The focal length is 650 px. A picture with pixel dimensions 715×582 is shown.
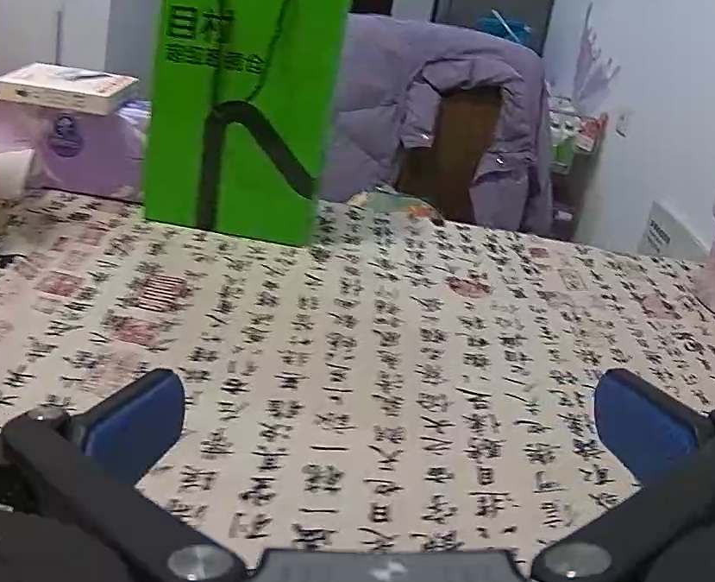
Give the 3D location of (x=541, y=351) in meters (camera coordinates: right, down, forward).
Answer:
(0.158, 0.054, 0.544)

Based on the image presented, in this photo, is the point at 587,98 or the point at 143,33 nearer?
the point at 587,98

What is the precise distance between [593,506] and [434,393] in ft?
0.48

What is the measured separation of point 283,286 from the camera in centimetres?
57.6

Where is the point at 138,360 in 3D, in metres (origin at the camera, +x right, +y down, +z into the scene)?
(-0.156, 0.052, 0.443)

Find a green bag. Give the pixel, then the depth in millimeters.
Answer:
(247, 92), 586 millimeters

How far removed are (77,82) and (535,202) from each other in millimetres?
998

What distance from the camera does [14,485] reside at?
0.301 feet

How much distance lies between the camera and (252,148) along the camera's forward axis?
0.61 m

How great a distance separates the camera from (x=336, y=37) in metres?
0.57

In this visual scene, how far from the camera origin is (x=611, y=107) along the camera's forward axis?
2033 millimetres

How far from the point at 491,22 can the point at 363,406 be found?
8.498 ft

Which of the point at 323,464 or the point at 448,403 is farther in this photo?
the point at 448,403

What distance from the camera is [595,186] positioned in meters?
2.12

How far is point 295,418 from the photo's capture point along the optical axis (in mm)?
422

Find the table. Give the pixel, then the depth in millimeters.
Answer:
(394, 331), 538 millimeters

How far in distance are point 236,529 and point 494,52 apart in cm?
115.3

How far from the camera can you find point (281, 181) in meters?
0.62
